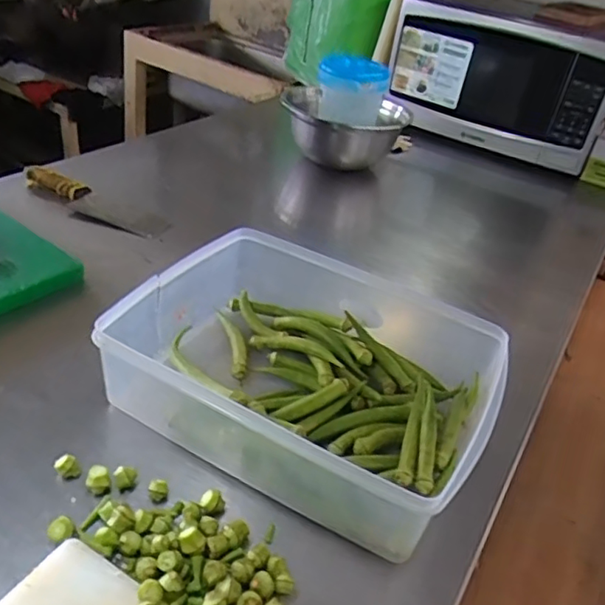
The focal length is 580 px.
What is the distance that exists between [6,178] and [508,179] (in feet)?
3.759

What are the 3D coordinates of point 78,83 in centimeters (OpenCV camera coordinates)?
(-84.3, -82.6, 218.5)

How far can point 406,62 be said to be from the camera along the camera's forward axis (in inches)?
58.08

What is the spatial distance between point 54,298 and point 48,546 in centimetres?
34.8

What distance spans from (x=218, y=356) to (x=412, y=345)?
0.785 feet

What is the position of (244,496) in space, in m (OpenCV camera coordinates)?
(-0.055, 0.184, 0.552)

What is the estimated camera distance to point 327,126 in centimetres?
114.1

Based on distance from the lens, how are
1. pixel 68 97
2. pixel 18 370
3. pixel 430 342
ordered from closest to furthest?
pixel 18 370
pixel 430 342
pixel 68 97

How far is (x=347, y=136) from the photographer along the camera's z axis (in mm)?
1166

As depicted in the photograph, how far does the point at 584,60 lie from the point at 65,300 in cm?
124.3

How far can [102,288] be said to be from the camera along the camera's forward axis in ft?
2.559

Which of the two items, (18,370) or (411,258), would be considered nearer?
(18,370)

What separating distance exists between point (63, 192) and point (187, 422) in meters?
0.605

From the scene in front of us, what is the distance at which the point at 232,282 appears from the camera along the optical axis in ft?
2.584

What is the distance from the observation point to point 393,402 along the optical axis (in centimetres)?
65.3

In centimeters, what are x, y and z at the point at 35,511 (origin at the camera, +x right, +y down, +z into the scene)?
(-23.3, 18.3, 50.7)

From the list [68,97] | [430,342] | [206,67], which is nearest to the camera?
[430,342]

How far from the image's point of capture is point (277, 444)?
49.1 centimetres

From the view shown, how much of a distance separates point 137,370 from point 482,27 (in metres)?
1.216

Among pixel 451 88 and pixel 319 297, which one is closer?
pixel 319 297

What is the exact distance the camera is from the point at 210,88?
1892mm

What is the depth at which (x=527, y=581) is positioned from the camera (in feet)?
5.434

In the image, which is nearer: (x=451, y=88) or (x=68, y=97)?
(x=451, y=88)
